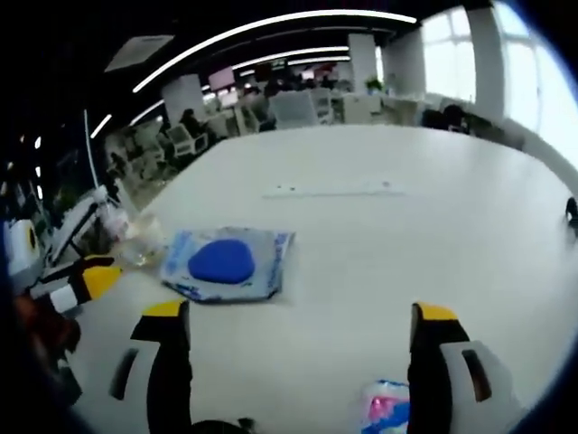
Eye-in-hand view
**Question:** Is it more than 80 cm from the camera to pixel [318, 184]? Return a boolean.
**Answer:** False

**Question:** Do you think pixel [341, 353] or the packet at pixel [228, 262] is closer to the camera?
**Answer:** Pixel [341, 353]

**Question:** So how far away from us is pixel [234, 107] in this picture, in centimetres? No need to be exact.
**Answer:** 299 cm

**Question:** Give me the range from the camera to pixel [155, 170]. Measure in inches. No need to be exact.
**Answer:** 125 in

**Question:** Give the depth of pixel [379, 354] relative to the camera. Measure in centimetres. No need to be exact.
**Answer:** 14 cm

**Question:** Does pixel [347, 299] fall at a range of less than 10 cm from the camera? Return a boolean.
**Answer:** False

